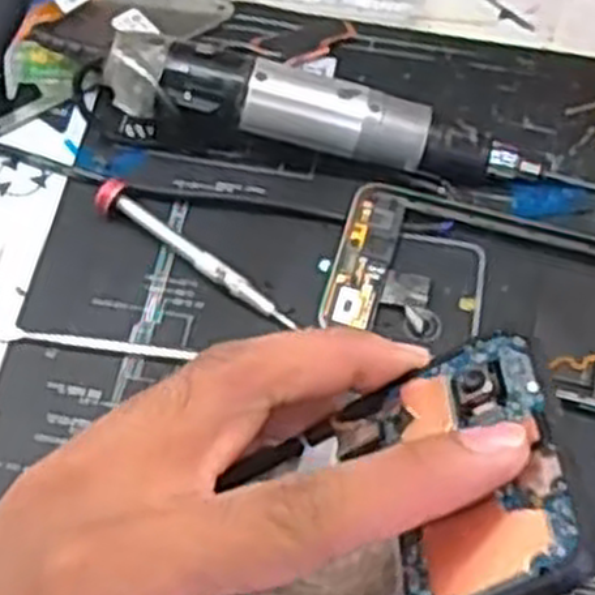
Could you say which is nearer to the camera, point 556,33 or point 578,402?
point 578,402

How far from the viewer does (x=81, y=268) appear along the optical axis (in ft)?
1.492

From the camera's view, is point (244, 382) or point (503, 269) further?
point (503, 269)

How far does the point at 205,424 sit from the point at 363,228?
0.225 m

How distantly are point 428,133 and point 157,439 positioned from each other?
25.6cm

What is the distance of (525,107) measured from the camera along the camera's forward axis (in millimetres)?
501

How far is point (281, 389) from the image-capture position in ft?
0.829

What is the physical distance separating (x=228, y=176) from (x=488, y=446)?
0.913ft

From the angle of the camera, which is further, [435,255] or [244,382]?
[435,255]

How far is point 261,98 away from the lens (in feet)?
1.475

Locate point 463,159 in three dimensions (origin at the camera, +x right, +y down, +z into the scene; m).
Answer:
(0.074, -0.061, 0.458)

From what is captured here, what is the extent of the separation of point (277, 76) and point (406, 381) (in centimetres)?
21.7

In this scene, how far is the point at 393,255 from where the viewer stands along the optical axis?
0.453 metres

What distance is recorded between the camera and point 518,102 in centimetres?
50.2

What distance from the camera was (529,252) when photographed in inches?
18.03

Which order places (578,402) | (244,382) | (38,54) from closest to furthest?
(244,382)
(578,402)
(38,54)

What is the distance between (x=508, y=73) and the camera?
511 millimetres

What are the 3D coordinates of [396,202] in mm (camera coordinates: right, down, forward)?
(44, -42, 463)

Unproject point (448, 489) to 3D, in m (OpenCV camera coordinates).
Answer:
(0.032, 0.041, 0.224)

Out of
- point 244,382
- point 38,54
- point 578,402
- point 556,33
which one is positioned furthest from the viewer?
point 556,33

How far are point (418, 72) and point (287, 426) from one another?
276mm

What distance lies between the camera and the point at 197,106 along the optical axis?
17.68 inches
